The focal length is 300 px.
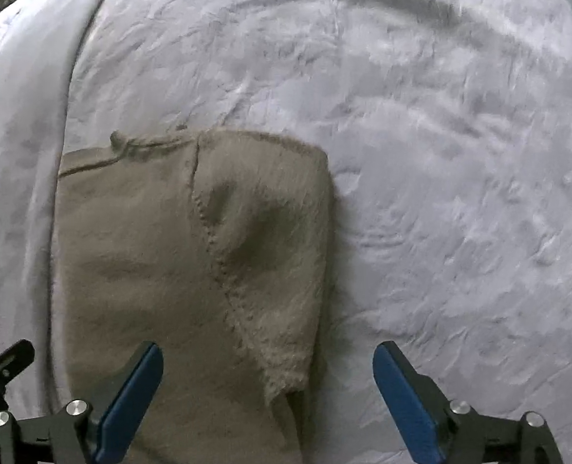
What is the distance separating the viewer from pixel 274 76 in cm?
23.5

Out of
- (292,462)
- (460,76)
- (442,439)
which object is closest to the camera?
(442,439)

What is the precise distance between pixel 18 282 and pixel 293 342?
324mm

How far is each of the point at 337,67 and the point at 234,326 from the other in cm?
22.0

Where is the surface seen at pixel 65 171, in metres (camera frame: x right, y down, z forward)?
(-0.203, -0.063, 0.221)

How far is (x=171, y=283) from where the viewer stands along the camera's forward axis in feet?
0.566

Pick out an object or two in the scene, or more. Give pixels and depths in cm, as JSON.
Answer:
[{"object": "blanket", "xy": [469, 177], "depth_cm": 19.2}, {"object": "garment", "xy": [176, 283], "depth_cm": 17.2}]

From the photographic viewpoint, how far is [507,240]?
0.173 m

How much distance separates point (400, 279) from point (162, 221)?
160 mm

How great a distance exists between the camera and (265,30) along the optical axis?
0.250 m

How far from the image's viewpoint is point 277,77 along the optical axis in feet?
0.770

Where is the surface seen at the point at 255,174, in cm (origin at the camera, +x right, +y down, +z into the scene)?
(-1.8, -3.6, 18.3)

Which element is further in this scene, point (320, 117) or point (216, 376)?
point (320, 117)

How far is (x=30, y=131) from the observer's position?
28.3cm

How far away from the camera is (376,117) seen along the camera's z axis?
0.692ft

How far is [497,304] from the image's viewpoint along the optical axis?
6.43 inches

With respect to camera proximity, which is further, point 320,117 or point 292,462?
point 320,117

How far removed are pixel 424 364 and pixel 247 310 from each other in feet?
0.390
